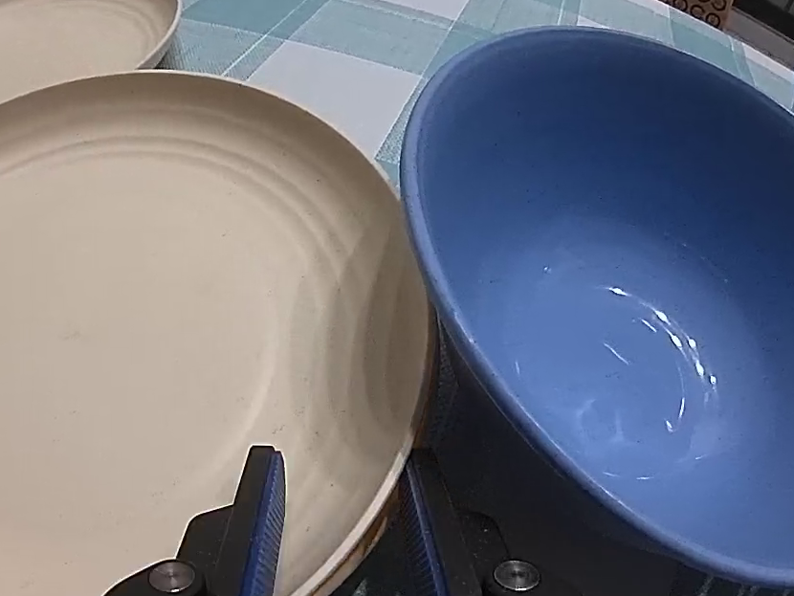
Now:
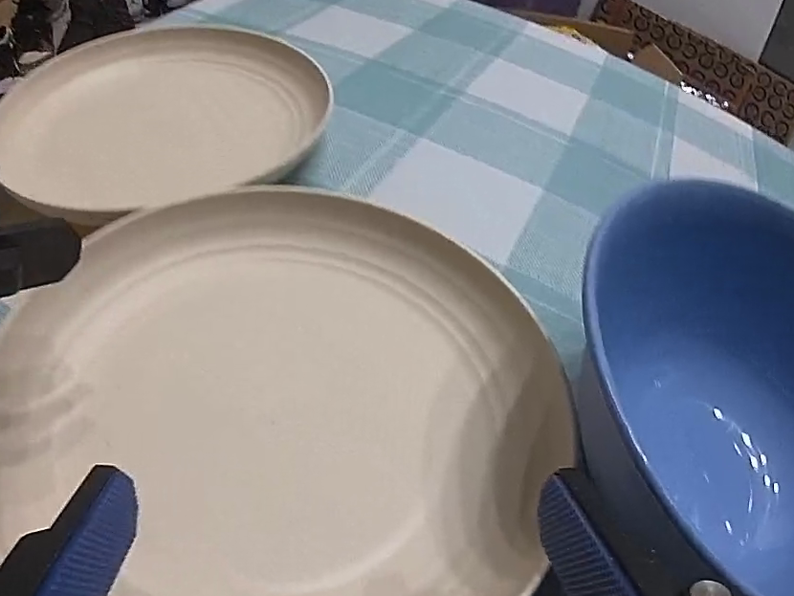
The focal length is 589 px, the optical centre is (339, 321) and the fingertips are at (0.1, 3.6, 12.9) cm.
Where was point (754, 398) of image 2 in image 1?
[676, 277]
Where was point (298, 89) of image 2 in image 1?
[152, 9]
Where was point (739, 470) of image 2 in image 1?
[666, 359]
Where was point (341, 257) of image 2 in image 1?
[172, 142]
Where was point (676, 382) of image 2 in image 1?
[575, 264]
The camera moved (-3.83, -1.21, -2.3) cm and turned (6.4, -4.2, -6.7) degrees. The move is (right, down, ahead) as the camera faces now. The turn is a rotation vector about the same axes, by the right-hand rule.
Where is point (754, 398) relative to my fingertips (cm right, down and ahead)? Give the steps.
Same point in image 1: (676, 277)
Lens distortion: too large to triangulate
Depth ~ 20.0 cm
Right of the camera ~ 17.4 cm
Down from the camera ~ 3.2 cm
Offset = (right, down, depth) - fingertips = (17.4, 3.2, 20.0) - (0.1, 3.6, 12.9) = (17.3, -0.4, 7.1) cm
If I closed now, would that point be between the fingertips? no
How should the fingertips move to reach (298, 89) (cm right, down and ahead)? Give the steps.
Same point in image 1: (152, 9)
Lens distortion: too large to triangulate
Depth ~ 32.9 cm
Right of the camera ~ -2.4 cm
Down from the camera ~ -13.8 cm
Offset = (right, down, depth) - fingertips = (-2.4, -13.8, 32.9) - (0.1, 3.6, 12.9) = (-2.5, -17.4, 20.0) cm
If I closed now, would that point be between the fingertips? no
